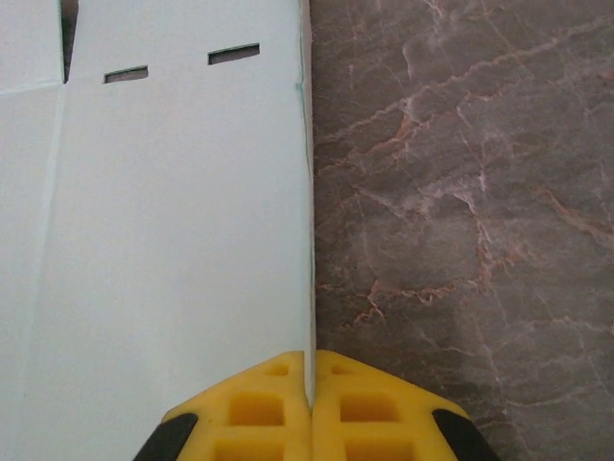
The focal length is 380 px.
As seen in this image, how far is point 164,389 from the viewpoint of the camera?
114 millimetres

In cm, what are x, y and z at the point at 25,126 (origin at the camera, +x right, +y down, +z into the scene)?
(-11.6, -4.1, 15.1)

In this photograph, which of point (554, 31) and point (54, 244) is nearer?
point (554, 31)

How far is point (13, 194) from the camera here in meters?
0.145

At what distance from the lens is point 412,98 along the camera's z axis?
0.381 ft

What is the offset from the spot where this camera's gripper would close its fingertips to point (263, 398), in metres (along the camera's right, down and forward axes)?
(-0.010, -0.002, -0.022)

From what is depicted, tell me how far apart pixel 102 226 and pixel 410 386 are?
0.115 meters

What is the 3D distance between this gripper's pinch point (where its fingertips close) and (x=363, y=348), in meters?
0.018

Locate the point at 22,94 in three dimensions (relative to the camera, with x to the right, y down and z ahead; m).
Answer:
(-0.120, -0.055, 0.154)

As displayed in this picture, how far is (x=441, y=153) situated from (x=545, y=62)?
40 millimetres

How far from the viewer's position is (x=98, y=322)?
125 mm

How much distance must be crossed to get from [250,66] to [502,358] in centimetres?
11.9

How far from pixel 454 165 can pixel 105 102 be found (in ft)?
0.426

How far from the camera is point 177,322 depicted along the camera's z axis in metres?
0.118

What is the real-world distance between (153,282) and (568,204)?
0.126 metres

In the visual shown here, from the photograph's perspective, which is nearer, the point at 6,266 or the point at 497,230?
the point at 497,230

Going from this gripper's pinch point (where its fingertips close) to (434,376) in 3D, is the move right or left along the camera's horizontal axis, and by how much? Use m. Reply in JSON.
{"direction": "right", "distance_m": 0.032}

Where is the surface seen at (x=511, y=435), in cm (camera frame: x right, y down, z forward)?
(5.0, 5.2, 9.2)

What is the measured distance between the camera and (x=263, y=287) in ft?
0.372

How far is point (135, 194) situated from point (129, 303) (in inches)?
1.48

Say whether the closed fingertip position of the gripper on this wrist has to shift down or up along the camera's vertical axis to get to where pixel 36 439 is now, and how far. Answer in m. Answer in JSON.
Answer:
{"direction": "down", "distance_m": 0.033}

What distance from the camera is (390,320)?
10.4 centimetres

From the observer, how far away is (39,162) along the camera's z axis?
0.476 ft

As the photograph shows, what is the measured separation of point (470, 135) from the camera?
0.360 ft

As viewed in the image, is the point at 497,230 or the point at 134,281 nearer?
the point at 497,230
